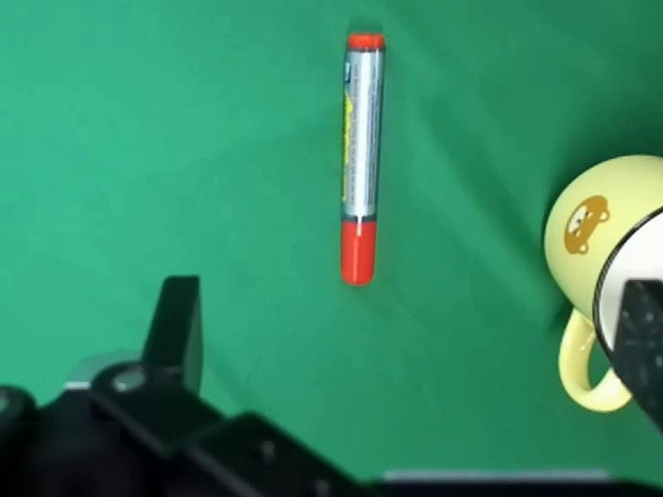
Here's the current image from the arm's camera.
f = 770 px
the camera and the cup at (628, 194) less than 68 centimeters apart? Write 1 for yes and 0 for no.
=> 1
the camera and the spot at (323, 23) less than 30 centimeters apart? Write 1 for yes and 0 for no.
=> 0
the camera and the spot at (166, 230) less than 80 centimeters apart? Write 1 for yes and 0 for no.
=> 1
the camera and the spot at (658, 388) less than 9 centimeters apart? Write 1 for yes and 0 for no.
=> 0
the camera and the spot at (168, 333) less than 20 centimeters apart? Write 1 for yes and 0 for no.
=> 1
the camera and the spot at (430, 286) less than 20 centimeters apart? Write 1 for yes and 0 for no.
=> 0
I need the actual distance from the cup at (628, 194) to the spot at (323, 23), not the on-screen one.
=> A string stretched from the cup at (628, 194) to the spot at (323, 23) would measure 16.1 centimeters.
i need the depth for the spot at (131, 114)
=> From the viewpoint of this photo, the spot at (131, 114) is 37.7 centimeters away.
